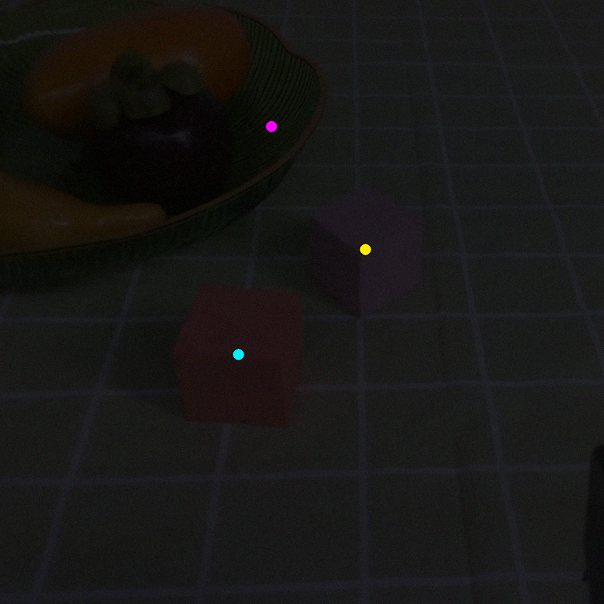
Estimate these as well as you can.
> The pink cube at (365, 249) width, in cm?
5.5 centimeters.
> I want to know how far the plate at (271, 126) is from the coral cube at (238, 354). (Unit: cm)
20.5 centimeters.
